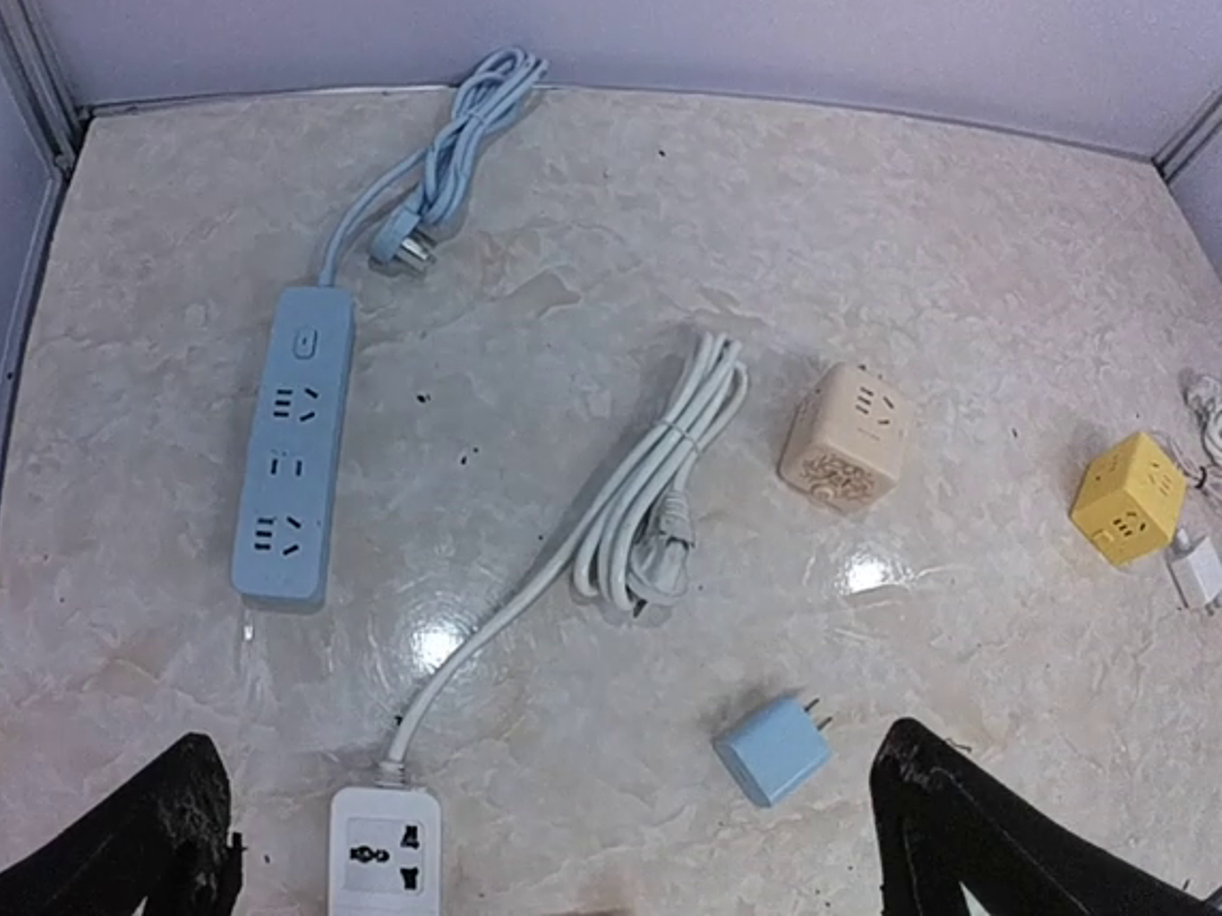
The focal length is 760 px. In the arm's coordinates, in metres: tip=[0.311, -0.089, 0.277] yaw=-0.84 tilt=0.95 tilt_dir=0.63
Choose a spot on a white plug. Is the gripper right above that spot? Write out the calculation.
White plug: at (388, 829)
Going straight down, the gripper lands at: (470, 773)
Error right in the picture ≈ -0.037 m
Error up in the picture ≈ -0.026 m
Picture right, in the arm's axes = (cos(yaw), sin(yaw)) = (cos(-0.84), sin(-0.84)) = (0.667, -0.745)
Picture up, in the arm's axes = (-sin(yaw), cos(yaw)) = (0.745, 0.667)
Move = error right * picture right + error up * picture up = -0.037 * (0.667, -0.745) + (-0.026) * (0.745, 0.667) = (-0.044, 0.010) m
Goal = tip + move = (0.311, -0.089) + (-0.044, 0.010) = (0.267, -0.079) m
Length of the move = sqrt((-0.044)^2 + 0.010^2) = 0.045 m
Lined up (within 0.02 m)? 0.045 >= 0.02, so no
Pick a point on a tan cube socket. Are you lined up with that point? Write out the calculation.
Tan cube socket: at (848, 435)
Going straight down, the gripper lands at: (470, 773)
Error right in the picture ≈ 0.191 m
Error up in the picture ≈ 0.158 m
Picture right, in the arm's axes = (cos(yaw), sin(yaw)) = (cos(-0.84), sin(-0.84)) = (0.667, -0.745)
Picture up, in the arm's axes = (-sin(yaw), cos(yaw)) = (0.745, 0.667)
Move = error right * picture right + error up * picture up = 0.191 * (0.667, -0.745) + 0.158 * (0.745, 0.667) = (0.245, -0.037) m
Goal = tip + move = (0.311, -0.089) + (0.245, -0.037) = (0.556, -0.126) m
Length of the move = sqrt(0.245^2 + (-0.037)^2) = 0.248 m
Lined up (within 0.02 m)? 0.248 >= 0.02, so no
